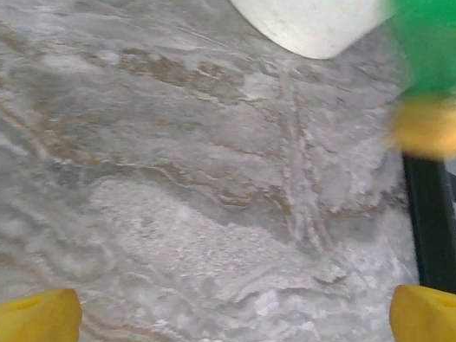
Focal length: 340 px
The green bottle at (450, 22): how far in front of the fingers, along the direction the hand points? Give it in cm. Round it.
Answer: Around 6 centimetres to go.
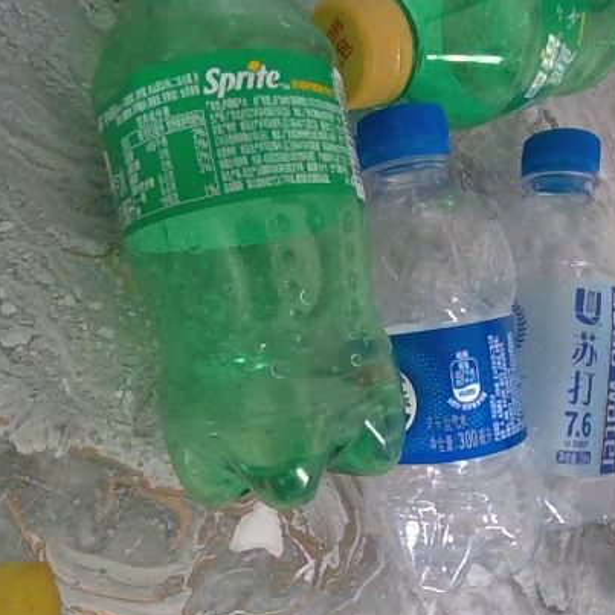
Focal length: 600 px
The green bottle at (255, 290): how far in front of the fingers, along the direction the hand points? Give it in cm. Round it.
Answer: Around 5 centimetres to go.
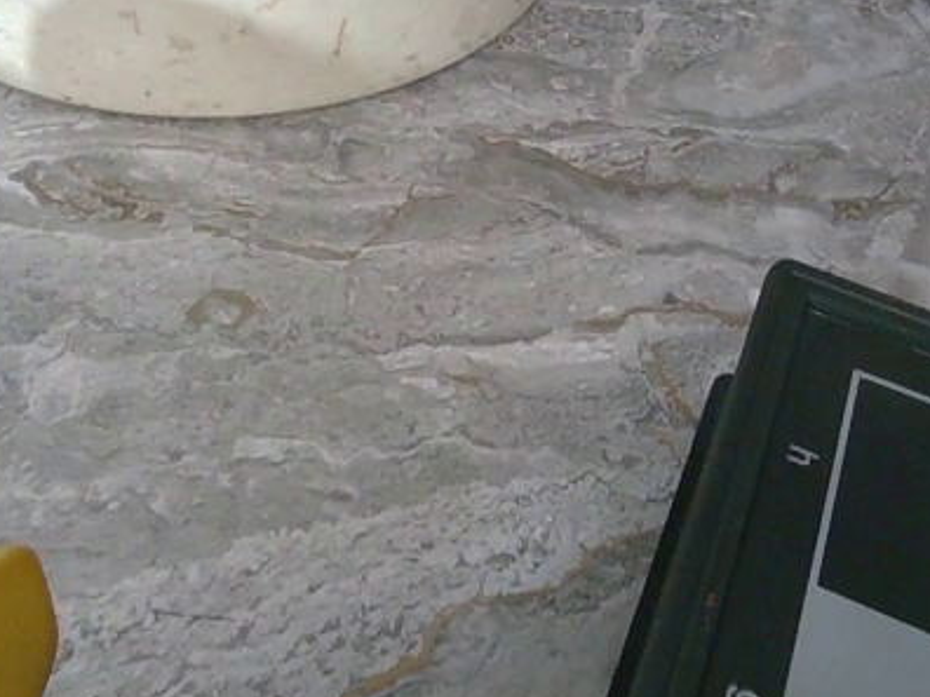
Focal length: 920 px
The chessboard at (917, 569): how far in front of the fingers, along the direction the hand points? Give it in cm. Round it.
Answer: Around 3 centimetres to go.
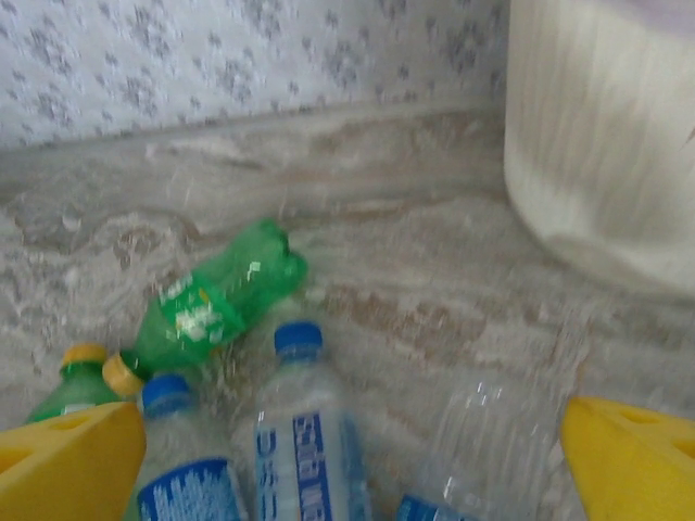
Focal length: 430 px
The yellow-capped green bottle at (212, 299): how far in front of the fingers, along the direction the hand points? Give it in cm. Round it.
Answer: Around 18 centimetres to go.
